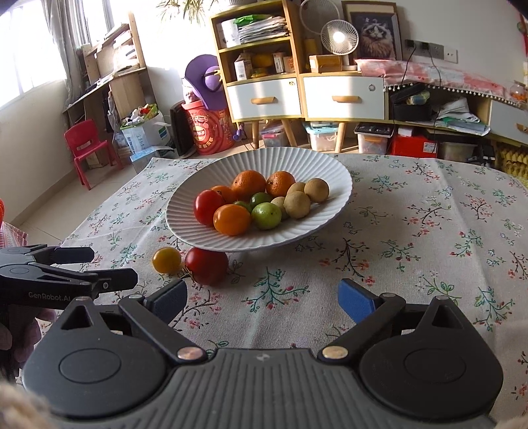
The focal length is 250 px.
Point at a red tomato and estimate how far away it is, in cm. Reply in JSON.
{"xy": [208, 200], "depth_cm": 24.3}
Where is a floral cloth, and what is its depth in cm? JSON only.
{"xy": [420, 230], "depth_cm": 22.1}
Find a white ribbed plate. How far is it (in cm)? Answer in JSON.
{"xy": [307, 164], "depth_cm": 31.5}
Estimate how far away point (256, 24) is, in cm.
83.0
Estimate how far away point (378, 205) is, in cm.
26.9
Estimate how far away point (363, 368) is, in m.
0.05
